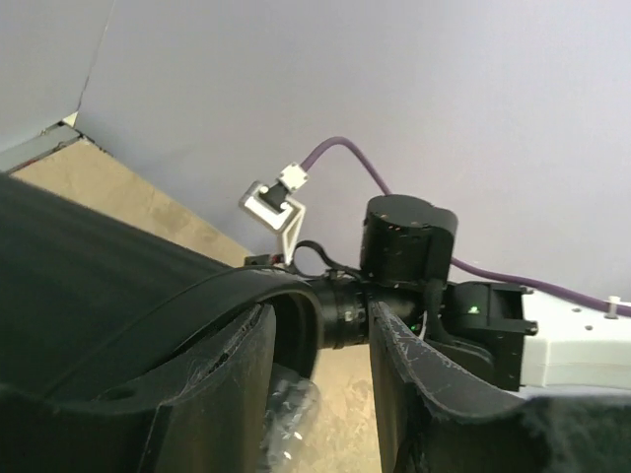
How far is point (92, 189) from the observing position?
518mm

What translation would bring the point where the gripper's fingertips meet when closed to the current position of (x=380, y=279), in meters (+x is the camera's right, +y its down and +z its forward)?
(0.046, 0.007, 0.167)

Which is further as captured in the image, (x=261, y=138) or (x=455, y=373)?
(x=261, y=138)

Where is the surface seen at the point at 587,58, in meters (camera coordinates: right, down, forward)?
(0.282, -0.185, 0.421)

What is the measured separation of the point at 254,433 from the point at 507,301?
0.260 meters

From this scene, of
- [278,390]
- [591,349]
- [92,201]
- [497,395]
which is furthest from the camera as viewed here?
[92,201]

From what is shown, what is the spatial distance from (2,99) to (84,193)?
0.119 meters

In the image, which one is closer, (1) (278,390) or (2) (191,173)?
(1) (278,390)

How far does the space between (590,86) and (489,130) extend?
10.9 cm

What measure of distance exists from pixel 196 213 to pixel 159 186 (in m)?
0.065

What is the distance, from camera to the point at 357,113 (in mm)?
510

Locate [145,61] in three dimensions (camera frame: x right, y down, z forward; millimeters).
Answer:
(-210, -217, 539)

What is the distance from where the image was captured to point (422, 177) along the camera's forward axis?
53.1cm

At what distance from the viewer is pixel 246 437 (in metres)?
0.105

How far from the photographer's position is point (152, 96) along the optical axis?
1.840ft

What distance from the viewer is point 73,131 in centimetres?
58.6

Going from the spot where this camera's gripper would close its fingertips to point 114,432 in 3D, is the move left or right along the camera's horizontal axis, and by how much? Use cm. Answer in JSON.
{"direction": "left", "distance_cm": 2.4}

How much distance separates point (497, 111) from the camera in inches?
18.47

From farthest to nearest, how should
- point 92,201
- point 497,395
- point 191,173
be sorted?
point 191,173 → point 92,201 → point 497,395

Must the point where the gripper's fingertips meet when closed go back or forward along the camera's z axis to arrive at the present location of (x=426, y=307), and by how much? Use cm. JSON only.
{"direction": "forward", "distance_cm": 15.9}

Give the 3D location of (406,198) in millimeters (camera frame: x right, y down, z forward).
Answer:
(70, -29, 322)

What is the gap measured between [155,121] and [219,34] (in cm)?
15.2

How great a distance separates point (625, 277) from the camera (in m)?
0.536

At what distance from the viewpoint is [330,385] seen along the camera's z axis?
1.743ft

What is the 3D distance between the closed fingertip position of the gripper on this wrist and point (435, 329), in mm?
180

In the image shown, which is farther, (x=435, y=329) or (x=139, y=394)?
(x=435, y=329)
